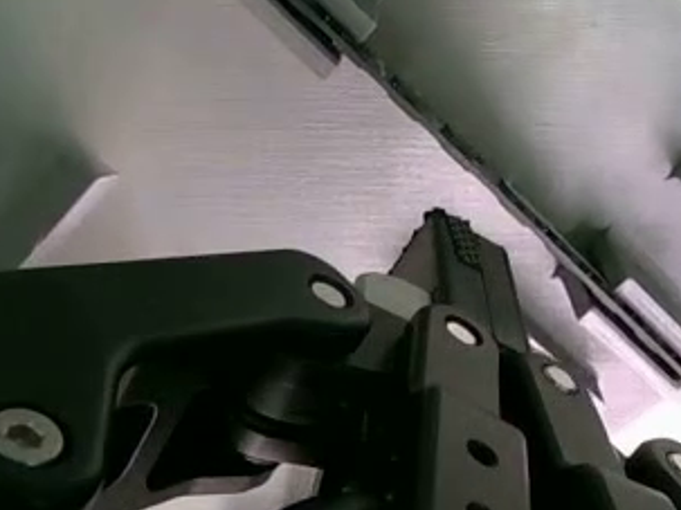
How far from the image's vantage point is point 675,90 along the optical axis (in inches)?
7.75

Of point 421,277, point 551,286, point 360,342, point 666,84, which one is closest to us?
point 360,342

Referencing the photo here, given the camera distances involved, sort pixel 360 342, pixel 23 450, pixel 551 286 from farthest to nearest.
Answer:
pixel 551 286, pixel 360 342, pixel 23 450

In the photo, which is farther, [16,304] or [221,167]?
[221,167]

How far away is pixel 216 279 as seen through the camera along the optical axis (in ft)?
0.36

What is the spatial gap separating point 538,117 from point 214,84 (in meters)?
0.07

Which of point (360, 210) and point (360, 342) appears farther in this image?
point (360, 210)

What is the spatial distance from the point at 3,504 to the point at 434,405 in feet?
0.16

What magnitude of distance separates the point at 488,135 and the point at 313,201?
0.04 metres

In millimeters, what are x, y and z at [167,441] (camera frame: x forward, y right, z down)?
(111, -21, 23)

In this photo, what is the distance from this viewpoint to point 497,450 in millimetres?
97

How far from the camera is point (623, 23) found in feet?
0.63

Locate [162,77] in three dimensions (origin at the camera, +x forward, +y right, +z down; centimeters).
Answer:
(20.0, -3.8, -3.8)

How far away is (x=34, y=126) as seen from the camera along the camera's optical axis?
20.7 cm

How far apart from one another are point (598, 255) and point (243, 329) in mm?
126

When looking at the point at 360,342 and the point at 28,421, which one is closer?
the point at 28,421

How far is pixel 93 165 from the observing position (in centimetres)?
21.0

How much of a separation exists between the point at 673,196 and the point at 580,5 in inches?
1.96

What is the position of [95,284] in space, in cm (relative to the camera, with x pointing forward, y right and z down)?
(10.0, -2.7, 0.3)

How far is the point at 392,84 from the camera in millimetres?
177

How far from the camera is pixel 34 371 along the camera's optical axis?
0.08 metres

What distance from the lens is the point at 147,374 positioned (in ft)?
0.32

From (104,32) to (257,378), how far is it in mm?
113
